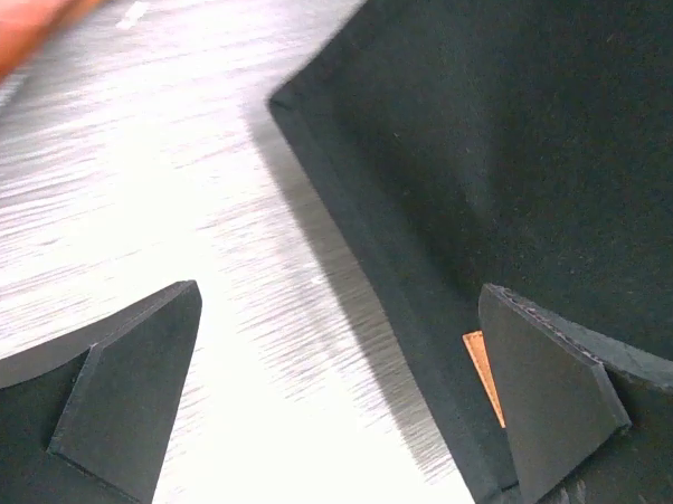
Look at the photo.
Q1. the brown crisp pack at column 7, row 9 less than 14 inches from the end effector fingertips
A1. Yep

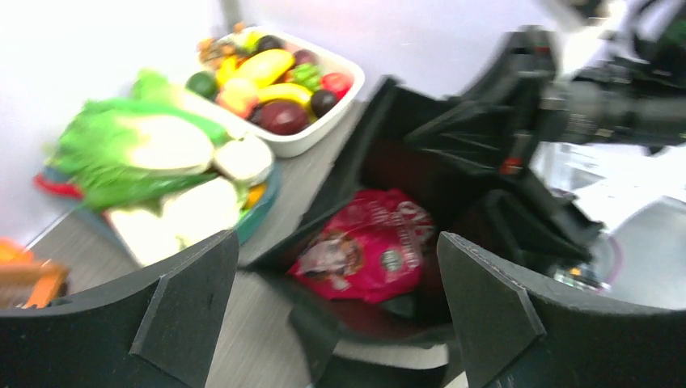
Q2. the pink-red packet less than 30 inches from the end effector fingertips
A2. Yep

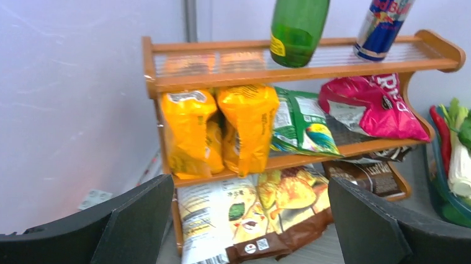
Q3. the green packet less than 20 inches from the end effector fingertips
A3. Yep

